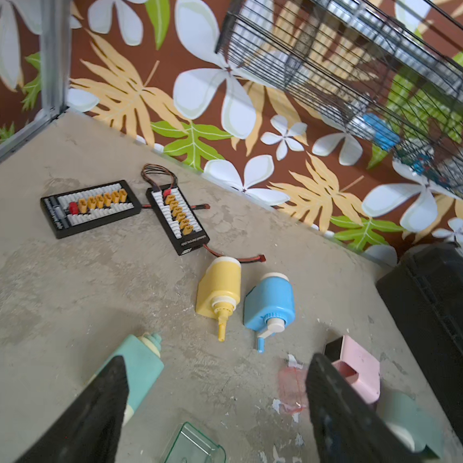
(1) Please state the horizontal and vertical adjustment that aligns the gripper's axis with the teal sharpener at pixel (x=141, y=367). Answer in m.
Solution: Left 0.085 m, down 0.174 m.
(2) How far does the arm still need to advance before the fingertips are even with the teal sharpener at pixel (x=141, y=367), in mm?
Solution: 126 mm.
